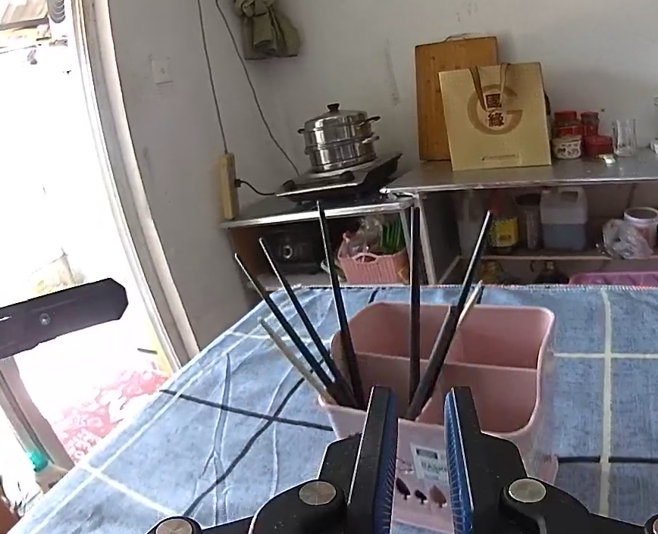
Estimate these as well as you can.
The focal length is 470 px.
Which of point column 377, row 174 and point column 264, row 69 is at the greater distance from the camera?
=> point column 264, row 69
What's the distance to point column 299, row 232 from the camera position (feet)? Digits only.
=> 6
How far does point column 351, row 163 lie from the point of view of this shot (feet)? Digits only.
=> 5
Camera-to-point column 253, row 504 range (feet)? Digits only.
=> 1
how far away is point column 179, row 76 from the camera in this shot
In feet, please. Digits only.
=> 5
